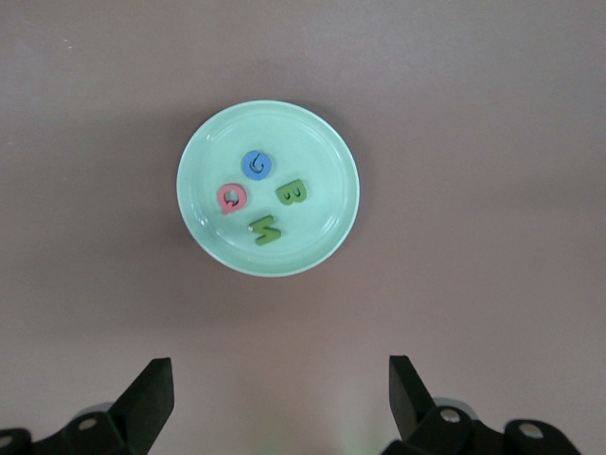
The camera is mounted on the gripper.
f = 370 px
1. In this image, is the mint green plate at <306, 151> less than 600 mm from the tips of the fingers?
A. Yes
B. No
A
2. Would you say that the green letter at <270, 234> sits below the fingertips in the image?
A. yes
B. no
B
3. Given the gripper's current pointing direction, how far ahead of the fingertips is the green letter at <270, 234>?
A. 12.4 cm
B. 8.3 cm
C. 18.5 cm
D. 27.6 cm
D
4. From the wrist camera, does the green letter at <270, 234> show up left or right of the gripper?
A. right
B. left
B
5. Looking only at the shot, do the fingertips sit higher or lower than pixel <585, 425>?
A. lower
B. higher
B
